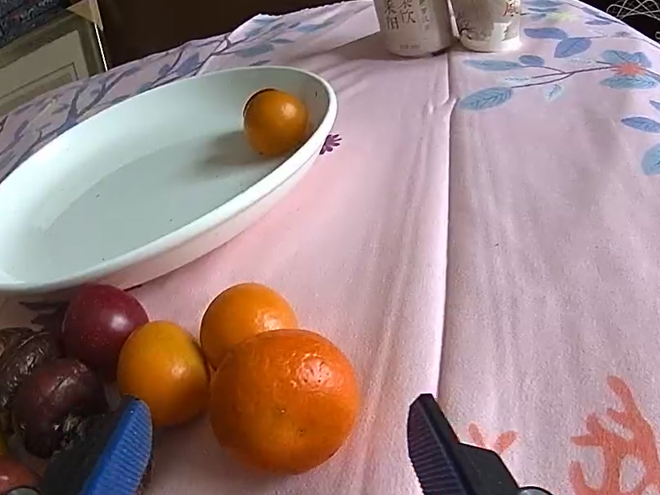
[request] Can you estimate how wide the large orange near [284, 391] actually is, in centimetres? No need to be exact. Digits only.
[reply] 4
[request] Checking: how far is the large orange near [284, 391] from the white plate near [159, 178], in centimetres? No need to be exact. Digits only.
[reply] 22
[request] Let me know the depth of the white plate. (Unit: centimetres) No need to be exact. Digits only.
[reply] 32
